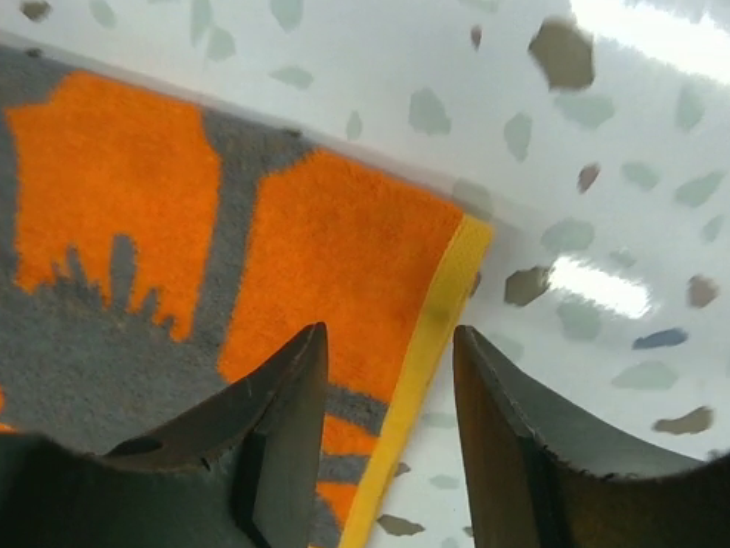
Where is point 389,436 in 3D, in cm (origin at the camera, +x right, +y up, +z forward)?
(0.9, -6.0, 21.5)

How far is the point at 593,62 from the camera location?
0.520 feet

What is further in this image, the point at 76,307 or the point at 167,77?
the point at 76,307

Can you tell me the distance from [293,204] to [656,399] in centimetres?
13.9

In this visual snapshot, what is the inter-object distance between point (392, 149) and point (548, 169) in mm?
48

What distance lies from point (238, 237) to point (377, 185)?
0.170ft

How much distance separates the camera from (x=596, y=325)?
0.188 metres

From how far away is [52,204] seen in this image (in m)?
0.211

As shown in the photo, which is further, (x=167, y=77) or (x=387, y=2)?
(x=167, y=77)

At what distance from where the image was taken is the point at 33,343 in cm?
23.8

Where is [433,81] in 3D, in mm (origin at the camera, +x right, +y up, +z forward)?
(20, 57, 171)

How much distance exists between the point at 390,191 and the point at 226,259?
0.208ft

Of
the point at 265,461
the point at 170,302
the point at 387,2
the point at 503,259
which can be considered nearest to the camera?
the point at 265,461

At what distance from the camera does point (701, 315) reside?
0.585 ft

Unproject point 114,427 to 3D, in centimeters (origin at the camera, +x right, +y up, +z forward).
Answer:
(-10.4, -6.4, 24.6)

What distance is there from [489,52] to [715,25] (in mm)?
60

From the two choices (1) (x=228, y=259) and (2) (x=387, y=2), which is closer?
(2) (x=387, y=2)

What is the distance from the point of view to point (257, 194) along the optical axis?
19.0cm

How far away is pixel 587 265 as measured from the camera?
0.593 ft

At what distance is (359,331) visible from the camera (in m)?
0.200

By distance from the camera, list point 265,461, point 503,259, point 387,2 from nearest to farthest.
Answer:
point 265,461
point 387,2
point 503,259

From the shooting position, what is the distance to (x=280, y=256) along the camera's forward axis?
0.197 meters

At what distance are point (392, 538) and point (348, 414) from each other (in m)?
0.072
